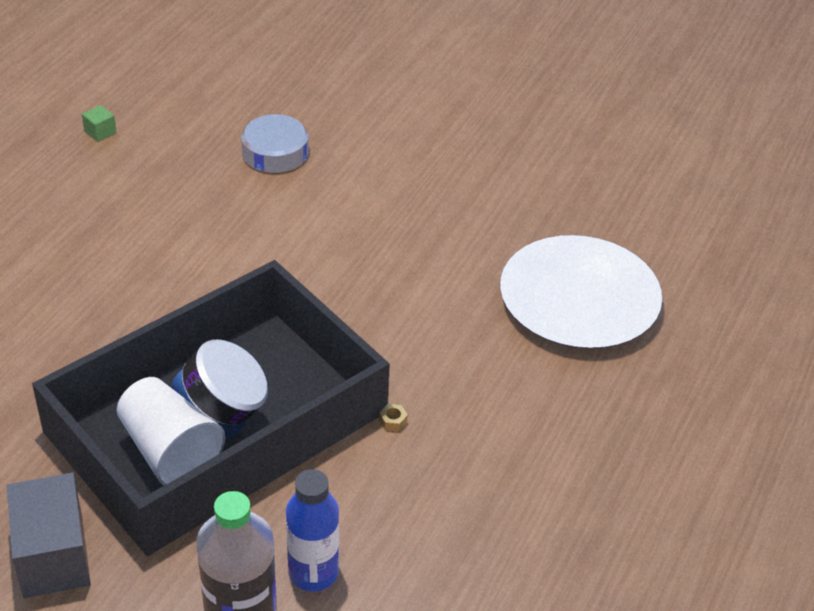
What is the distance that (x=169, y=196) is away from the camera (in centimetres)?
172.1

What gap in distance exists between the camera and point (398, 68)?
1.936 meters

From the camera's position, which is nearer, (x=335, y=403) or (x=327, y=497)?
(x=327, y=497)

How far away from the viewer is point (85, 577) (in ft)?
4.267

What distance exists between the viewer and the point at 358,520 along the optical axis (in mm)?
1377

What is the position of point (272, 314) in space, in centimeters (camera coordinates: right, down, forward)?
(-15.3, 1.0, 157.3)

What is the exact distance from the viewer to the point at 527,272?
1629mm

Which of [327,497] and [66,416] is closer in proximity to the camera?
[327,497]

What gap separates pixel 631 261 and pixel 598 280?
45 millimetres

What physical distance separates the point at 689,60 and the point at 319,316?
78.4 centimetres

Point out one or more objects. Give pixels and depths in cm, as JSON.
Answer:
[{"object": "plate", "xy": [581, 291], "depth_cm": 161.9}, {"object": "can", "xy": [224, 382], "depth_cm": 137.0}]

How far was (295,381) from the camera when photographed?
4.931ft

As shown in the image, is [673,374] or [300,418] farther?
[673,374]

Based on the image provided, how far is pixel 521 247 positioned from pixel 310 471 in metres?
0.532

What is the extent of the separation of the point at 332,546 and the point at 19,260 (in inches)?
23.09

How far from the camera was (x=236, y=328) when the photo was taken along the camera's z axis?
1.544 meters

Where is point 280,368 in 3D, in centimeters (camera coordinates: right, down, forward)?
(-13.8, 6.9, 151.5)

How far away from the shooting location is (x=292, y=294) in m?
1.518
